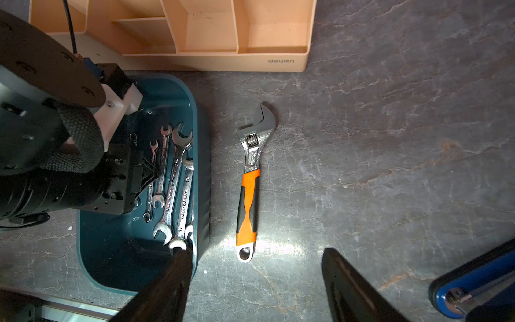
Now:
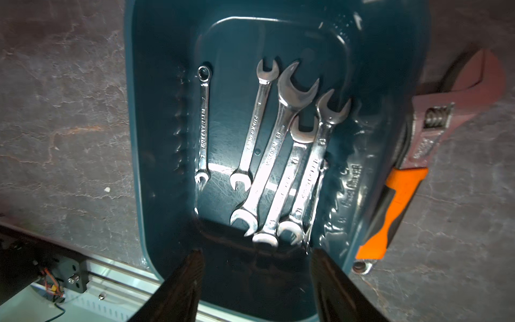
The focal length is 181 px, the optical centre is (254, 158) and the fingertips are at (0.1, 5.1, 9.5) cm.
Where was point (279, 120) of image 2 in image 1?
[175, 156]
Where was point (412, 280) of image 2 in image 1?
[287, 260]
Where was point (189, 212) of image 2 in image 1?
[125, 233]
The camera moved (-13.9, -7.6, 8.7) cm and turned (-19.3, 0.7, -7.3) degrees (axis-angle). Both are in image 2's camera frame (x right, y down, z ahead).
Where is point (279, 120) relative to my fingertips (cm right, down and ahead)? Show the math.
In image 1: (175, 156)
Lens distortion: small
Corrected for the turn = (175, 156) rotated by (19.3, -0.7, 7.3) degrees = (171, 81)
Parallax in x = 171 − 279 = -108 px
Pixels from centre = 171 − 254 = -83 px
Depth = (focal length × move right − pixels from centre × move ahead) ÷ parallax = (181 × (-13.9) − (-83) × 8.7) ÷ (-108) = (-2515.9 − (-722.1)) ÷ (-108) = -1793.8 ÷ (-108) = 16.6 cm
Right of the camera ≈ 2.3 cm
Down from the camera ≈ -3.3 cm
Offset = (right, down, depth) − fingertips = (2.3, -3.3, 16.6) − (0.1, 5.1, 9.5) = (2.2, -8.4, 7.1) cm
Would the fingertips close on that exact spot? no
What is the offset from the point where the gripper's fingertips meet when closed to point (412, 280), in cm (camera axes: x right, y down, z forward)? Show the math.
In image 1: (287, 260)
Lens distortion: small
Corrected for the turn = (287, 260) rotated by (19.3, -0.7, 7.3) degrees = (273, 193)
Parallax in x = 273 − 412 = -139 px
Pixels from centre = 273 − 254 = 19 px
Depth = (focal length × move right − pixels from centre × move ahead) ÷ parallax = (181 × (-13.9) − 19 × 8.7) ÷ (-139) = (-2515.9 − 165.3) ÷ (-139) = -2681.2 ÷ (-139) = 19.3 cm
Right of the camera ≈ 16.9 cm
Down from the camera ≈ 12.1 cm
Offset = (right, down, depth) − fingertips = (16.9, 12.1, 19.3) − (0.1, 5.1, 9.5) = (16.8, 7.0, 9.8) cm
Would the fingertips close on that exact spot? no
